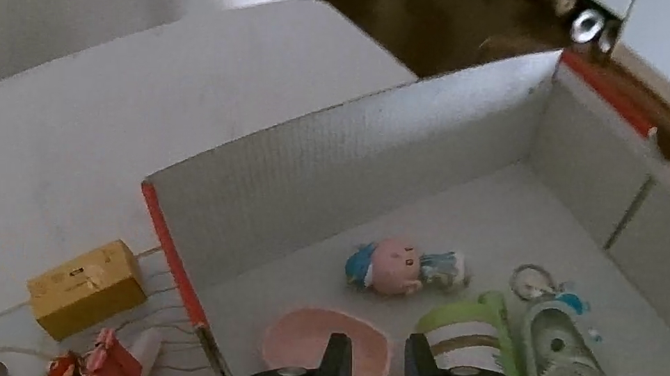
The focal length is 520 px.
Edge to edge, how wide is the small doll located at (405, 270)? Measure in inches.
1.2 inches

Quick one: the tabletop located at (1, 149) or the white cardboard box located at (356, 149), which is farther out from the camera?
The tabletop

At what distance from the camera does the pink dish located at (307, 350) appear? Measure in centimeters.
26.8 centimeters

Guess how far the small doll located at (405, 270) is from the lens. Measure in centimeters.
28.8 centimeters

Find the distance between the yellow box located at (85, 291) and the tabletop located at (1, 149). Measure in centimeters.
20.7 centimeters

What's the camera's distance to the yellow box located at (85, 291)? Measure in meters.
0.255 meters

